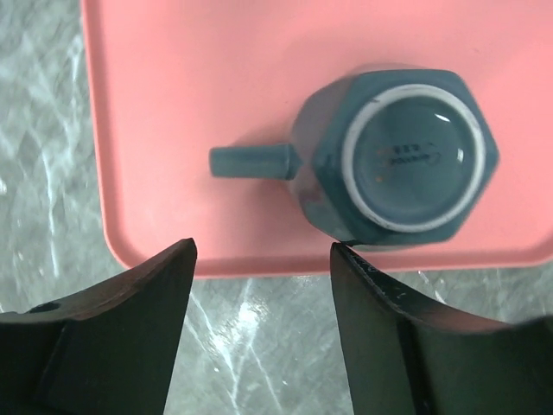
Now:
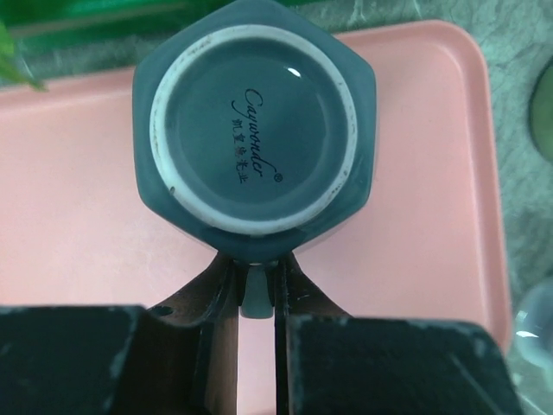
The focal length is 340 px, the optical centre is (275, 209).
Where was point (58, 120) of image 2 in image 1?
out of view
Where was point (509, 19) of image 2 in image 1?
out of view
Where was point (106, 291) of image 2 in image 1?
[215, 104]
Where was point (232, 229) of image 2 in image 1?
moved
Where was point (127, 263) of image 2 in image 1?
[239, 80]
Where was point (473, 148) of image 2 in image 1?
out of view
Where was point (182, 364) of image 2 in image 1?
on the gripper
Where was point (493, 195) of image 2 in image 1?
out of view
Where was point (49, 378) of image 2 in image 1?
on the gripper
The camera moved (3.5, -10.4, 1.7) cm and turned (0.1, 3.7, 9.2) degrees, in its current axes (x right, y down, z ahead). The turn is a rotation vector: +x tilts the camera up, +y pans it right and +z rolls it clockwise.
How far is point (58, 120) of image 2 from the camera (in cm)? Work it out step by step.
Match in image 1: out of view, so can't triangulate
Estimated depth ≈ 17.5 cm
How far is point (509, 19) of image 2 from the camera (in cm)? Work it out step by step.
Match in image 1: out of view, so can't triangulate
Estimated depth ≈ 20.1 cm
